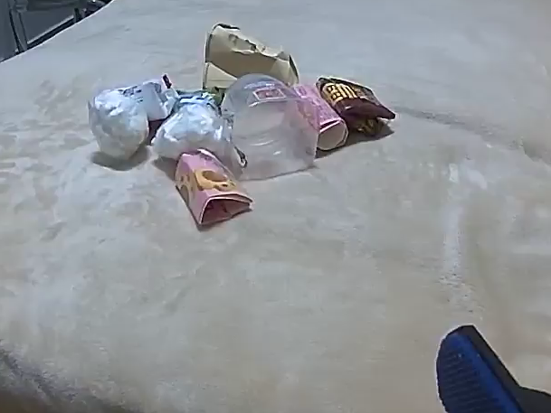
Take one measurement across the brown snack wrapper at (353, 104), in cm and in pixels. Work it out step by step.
True size ≈ 6.8 cm
Edge pixels: (326, 76), (381, 132)
Size in the image = √((381 − 326)² + (132 − 76)²) = 78 px
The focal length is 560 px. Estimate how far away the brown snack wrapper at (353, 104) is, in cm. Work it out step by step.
Distance from the camera = focal length × true size ÷ size in the image = 560 × 6.8 ÷ 78 = 48.8 cm
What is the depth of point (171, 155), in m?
0.447
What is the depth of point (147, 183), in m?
0.440
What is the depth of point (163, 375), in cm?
30.4
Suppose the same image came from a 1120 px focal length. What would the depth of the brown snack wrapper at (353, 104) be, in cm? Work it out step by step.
Distance from the camera = focal length × true size ÷ size in the image = 1120 × 6.8 ÷ 78 = 97.6 cm
